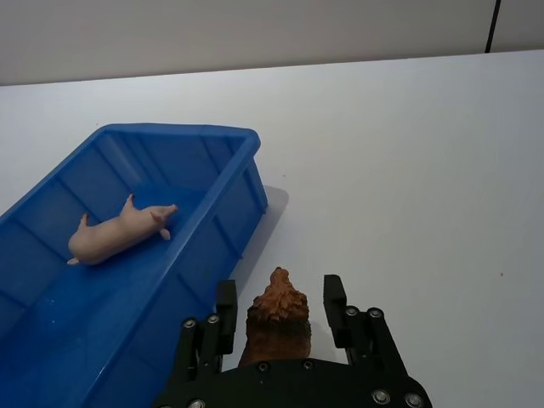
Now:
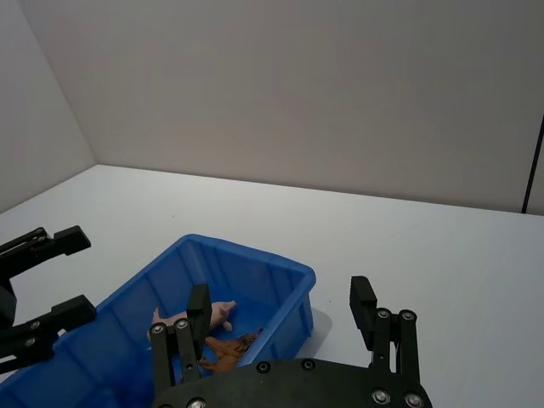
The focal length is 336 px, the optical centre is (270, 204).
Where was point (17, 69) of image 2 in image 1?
out of view
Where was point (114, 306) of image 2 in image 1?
[21, 218]
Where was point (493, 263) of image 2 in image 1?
[457, 107]
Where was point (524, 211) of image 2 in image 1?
[488, 50]
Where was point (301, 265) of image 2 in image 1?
[240, 129]
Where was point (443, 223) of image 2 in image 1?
[401, 77]
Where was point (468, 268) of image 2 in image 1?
[431, 116]
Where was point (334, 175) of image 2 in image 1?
[276, 47]
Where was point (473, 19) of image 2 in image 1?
out of view
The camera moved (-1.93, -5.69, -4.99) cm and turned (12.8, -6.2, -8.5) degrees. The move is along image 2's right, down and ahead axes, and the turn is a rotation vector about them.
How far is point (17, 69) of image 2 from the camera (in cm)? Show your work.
Same point in image 1: out of view, so can't triangulate
Estimated depth: about 75.0 cm
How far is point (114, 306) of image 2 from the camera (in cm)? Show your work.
Same point in image 1: (21, 218)
Lens distortion: small
Without the rotation = (21, 218) rotated by (-12.8, 6.2, 8.5) degrees = (64, 258)
Shift in x = 64 - 114 = -50 px
Pixels from centre = 64 - 270 = -206 px
Depth = (focal length * move right - pixels from centre * move ahead) / shift = (336 * (-1.93) - (-206) * (-4.99)) / (-50) = (-648.48 - 1027.94) / (-50) = -1676.42 / (-50) = 33.5 cm
